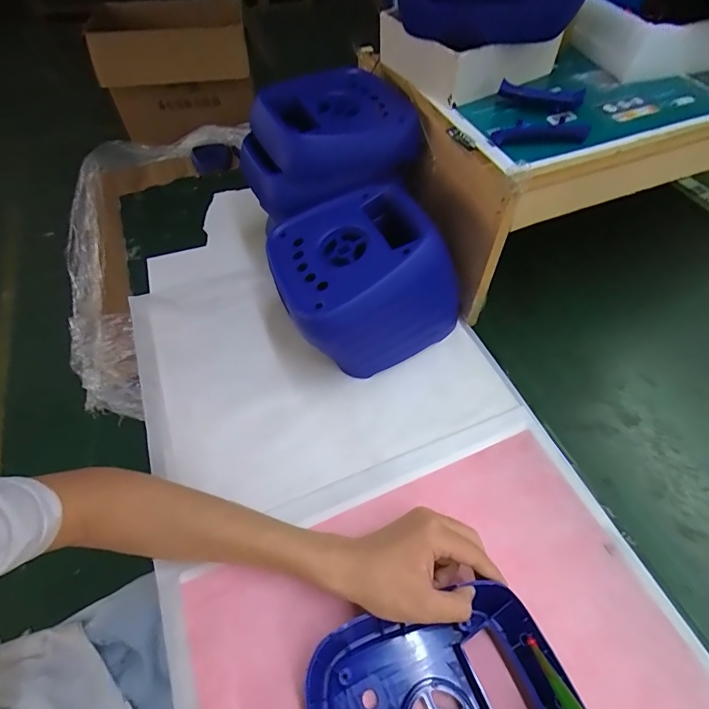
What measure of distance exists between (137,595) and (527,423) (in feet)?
1.526

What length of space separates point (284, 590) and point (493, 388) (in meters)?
0.305

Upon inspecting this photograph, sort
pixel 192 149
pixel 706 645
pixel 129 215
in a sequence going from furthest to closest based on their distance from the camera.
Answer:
pixel 192 149 > pixel 129 215 > pixel 706 645

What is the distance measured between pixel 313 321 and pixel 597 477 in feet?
1.090

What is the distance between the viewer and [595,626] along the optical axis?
35.1 centimetres

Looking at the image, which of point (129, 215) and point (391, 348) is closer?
point (391, 348)

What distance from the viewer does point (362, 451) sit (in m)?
0.429

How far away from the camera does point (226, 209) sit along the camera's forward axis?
0.658 metres

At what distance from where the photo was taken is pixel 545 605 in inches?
14.27

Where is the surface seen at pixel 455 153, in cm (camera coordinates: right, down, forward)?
(10.7, -21.2, 43.1)

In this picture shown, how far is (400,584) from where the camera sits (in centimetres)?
30.5

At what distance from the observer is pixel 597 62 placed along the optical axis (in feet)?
1.616

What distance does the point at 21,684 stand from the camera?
391 mm

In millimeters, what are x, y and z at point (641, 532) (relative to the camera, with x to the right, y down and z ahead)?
(278, 172, 395)

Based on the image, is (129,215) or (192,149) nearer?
(129,215)

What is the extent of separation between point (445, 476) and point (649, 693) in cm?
22.1

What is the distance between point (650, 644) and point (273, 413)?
396 millimetres

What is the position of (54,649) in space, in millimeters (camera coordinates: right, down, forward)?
(-312, 306, 424)

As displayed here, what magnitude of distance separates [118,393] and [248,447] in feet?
2.955

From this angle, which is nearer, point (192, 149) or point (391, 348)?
point (391, 348)

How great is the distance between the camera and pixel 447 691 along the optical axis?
0.308m

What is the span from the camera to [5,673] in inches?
15.88

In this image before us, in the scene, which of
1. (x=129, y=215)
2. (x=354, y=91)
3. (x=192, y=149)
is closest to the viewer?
(x=354, y=91)
